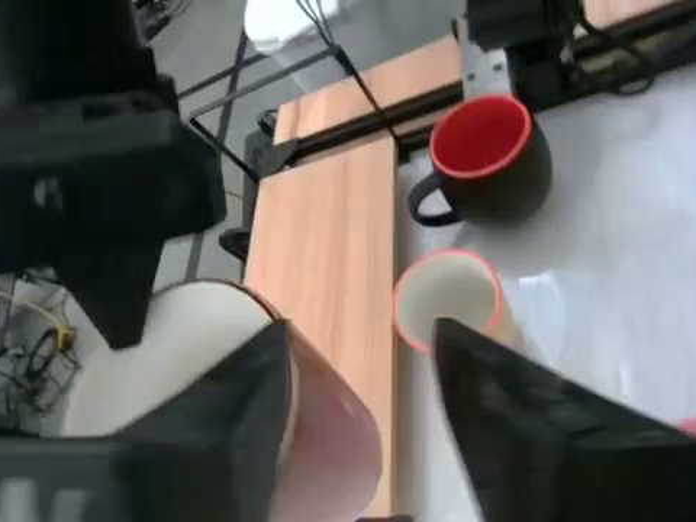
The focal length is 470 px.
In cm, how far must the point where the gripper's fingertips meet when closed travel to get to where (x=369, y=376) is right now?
33.0

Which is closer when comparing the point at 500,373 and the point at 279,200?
the point at 500,373

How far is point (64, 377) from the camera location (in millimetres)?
2188

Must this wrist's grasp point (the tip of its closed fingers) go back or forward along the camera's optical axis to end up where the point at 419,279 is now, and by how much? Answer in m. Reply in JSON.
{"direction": "forward", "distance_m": 0.279}

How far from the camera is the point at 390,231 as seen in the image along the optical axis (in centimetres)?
48.9

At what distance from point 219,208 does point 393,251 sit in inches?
15.62

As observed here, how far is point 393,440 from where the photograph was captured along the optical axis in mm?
403

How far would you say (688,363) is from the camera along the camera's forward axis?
14.25 inches

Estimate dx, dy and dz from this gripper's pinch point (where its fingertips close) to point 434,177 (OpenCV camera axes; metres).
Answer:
(0.074, -0.096, 0.321)

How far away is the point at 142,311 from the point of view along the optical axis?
6.65 inches

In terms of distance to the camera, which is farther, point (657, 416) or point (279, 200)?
point (279, 200)

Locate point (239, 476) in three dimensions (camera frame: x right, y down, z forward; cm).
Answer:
(-1.5, 3.1, 6.5)

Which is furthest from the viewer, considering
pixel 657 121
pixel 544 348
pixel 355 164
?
pixel 355 164

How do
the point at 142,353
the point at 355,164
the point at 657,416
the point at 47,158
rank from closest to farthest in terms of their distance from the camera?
the point at 47,158 < the point at 142,353 < the point at 657,416 < the point at 355,164

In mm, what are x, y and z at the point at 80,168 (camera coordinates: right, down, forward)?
(-45, -15, 76)

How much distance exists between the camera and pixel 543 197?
0.441 m

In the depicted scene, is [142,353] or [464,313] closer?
[142,353]

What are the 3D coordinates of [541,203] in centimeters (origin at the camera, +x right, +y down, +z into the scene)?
(18.0, -5.4, 44.9)

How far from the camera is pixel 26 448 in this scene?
3.3 centimetres

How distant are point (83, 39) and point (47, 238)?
0.066 m

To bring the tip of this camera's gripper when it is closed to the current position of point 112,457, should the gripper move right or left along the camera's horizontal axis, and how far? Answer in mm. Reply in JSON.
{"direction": "left", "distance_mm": 21}

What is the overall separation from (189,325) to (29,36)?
102 mm

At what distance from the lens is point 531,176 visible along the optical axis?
41.0 centimetres

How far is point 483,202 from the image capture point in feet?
1.399

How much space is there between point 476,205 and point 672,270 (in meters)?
0.164

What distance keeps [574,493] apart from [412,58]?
0.662 metres

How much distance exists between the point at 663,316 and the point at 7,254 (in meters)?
0.437
